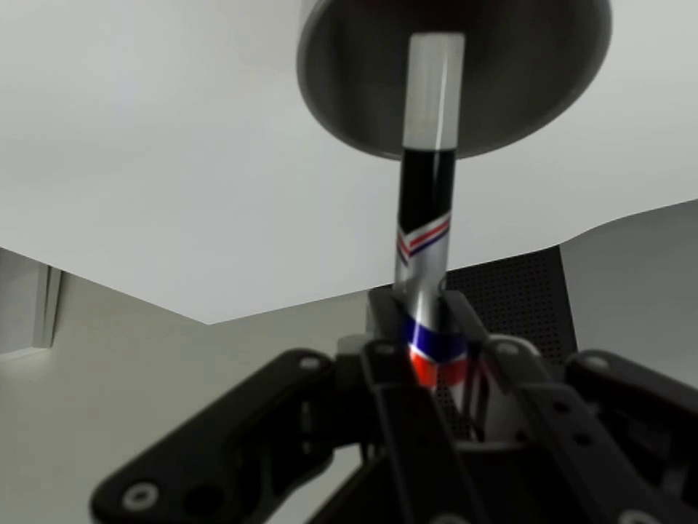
The pen located at column 427, row 188 and the spot at pixel column 653, row 191: how much farther off is the second one in millimeters?
~301 millimeters
I'd like the distance from the camera to the mug located at column 338, row 102. Measure in millimeters.
~171 millimeters
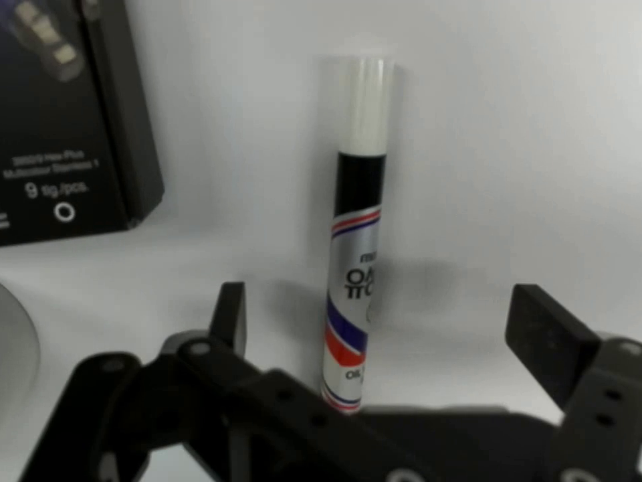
The spot at pixel column 344, row 90 and the spot at pixel column 413, row 336: how much farther off is the second one in millimeters?
~35 millimeters
I'd like the distance from the camera to the spot at pixel column 435, row 379. Measure in millimeters.
~198 millimeters
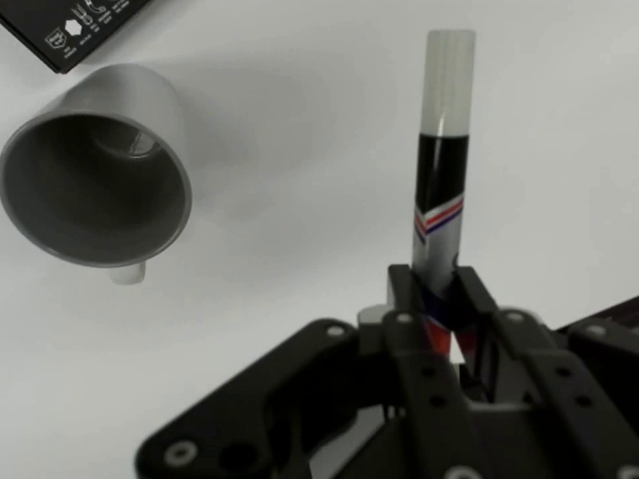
The pen located at column 441, row 174 and the spot at pixel column 130, row 144: how much farther off is the second one in millimeters?
~199 millimeters
I'd like the distance from the camera to the spot at pixel column 173, row 230. Measure in millimeters.
~254 millimeters
